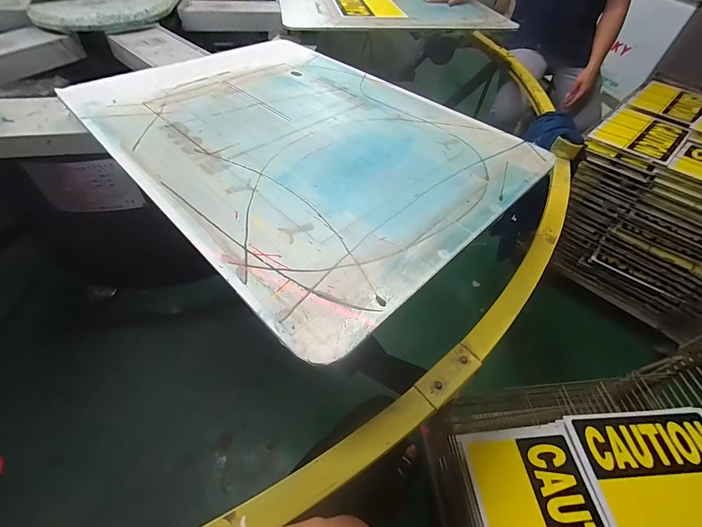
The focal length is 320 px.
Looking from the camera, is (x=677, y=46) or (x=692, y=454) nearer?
(x=692, y=454)

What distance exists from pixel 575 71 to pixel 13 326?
96.25 inches

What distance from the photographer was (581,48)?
1358 mm

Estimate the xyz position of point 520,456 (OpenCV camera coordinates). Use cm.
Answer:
(36.7, 41.6, 69.7)

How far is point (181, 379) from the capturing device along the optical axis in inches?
56.95

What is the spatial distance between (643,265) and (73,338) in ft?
7.179

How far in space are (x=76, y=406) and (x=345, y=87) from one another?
1.524 m

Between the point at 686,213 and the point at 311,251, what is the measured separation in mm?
1267

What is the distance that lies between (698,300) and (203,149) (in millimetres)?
1534

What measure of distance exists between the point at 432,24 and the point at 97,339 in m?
1.761

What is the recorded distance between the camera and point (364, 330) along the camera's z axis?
35.1 centimetres

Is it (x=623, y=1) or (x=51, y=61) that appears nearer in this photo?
(x=51, y=61)

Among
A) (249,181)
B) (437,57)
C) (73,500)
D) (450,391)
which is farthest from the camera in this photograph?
(437,57)

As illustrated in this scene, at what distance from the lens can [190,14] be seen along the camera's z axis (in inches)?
44.95

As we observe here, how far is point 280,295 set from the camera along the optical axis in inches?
14.81

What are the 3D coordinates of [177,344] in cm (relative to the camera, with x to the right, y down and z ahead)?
(-78.6, 36.6, 146.3)

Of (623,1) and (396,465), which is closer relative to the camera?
(396,465)

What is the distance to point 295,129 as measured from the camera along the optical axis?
0.619 meters

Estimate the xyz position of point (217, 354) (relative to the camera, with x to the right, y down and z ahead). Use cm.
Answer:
(-61.7, 41.6, 148.9)

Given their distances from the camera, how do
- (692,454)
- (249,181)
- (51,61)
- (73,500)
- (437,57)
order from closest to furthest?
(249,181) → (692,454) → (51,61) → (73,500) → (437,57)

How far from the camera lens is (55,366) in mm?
1246

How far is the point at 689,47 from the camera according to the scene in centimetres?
176.9

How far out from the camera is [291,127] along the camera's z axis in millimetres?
625
